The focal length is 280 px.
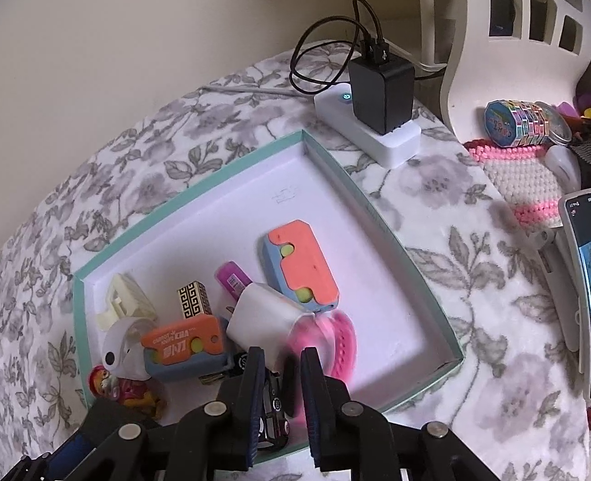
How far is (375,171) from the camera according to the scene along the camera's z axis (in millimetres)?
249

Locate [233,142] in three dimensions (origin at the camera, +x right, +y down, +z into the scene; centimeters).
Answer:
(-6.9, -11.5, 30.6)

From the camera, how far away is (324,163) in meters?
0.248

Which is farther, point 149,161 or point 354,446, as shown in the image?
point 149,161

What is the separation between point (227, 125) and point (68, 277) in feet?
0.962

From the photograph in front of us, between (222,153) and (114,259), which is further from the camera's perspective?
(222,153)

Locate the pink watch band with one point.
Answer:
(329, 339)

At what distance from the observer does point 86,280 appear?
9.95 inches

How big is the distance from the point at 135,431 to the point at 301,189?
0.744ft

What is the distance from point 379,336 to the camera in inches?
7.11

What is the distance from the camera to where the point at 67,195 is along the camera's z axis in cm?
38.4

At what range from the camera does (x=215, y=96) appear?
38.0 cm

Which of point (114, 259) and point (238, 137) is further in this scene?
point (238, 137)

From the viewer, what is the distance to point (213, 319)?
0.170 metres

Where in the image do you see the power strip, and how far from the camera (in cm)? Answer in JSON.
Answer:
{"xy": [368, 133], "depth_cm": 23.7}

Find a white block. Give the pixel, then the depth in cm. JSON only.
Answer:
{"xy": [263, 320], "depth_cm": 16.3}

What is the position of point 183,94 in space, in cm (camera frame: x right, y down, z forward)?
(-19.2, -26.9, 42.7)

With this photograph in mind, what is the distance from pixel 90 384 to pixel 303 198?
0.821ft

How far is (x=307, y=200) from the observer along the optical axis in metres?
0.246

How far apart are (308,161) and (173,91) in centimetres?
33.1
